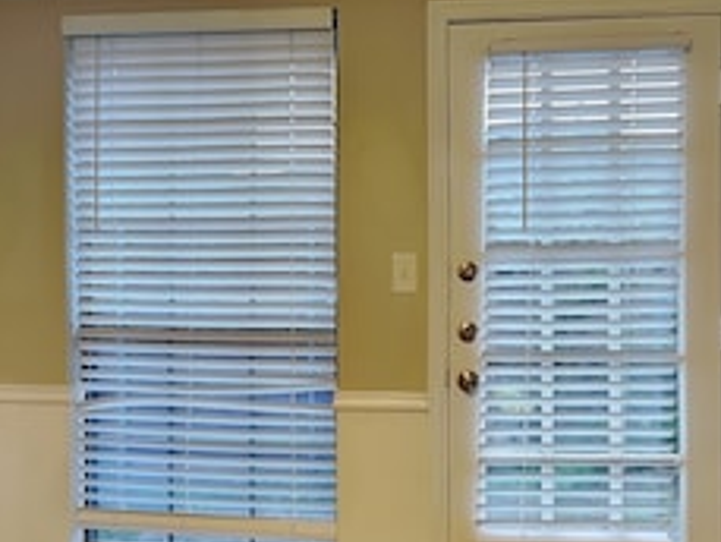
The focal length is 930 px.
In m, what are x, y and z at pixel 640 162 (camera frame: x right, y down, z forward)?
(0.82, -0.31, 2.78)

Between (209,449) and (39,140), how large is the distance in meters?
1.14

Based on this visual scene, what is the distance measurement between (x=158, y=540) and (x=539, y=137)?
179cm

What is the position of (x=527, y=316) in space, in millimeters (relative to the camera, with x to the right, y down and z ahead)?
(501, 144, 2803)

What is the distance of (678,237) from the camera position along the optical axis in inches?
109

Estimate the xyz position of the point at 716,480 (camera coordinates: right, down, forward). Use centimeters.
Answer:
(105, 63, 275)

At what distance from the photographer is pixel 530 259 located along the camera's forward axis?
280 cm

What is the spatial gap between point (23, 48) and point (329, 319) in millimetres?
1311

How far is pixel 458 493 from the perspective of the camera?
282 cm

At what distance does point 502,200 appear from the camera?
282 cm

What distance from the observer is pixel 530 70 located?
9.25 ft

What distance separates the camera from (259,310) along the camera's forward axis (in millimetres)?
2938

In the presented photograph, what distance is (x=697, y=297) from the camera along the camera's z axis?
2.76 m

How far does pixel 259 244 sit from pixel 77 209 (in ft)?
2.00

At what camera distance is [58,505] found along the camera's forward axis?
2.98m

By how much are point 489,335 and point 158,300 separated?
1.06 metres

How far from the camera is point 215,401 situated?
2952mm

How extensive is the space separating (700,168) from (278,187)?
49.9 inches
